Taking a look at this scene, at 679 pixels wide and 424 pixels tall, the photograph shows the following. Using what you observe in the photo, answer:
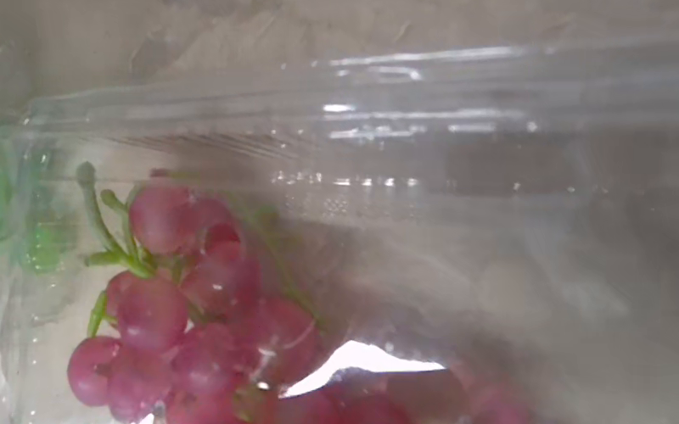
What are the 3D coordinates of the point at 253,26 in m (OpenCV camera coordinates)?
(-0.028, -0.055, 0.180)

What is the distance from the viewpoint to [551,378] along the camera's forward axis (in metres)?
0.151

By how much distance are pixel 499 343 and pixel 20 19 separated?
0.221 metres

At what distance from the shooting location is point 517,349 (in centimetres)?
15.3

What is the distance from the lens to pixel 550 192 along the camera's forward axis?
15.0cm

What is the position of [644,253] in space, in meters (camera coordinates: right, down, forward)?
(0.059, 0.007, 0.144)

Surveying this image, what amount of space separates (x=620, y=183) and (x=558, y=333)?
0.109 feet

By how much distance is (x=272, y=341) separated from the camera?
0.151 metres

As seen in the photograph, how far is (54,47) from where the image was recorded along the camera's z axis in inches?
8.61

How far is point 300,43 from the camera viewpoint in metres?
0.174

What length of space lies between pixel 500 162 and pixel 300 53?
0.201ft

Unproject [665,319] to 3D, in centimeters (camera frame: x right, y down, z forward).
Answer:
(6.2, 2.0, 14.3)

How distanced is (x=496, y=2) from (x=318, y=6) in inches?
1.82

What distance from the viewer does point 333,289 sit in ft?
0.554

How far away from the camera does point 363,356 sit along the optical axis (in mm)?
166

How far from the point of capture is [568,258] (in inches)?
5.86

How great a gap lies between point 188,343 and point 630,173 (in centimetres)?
10.5
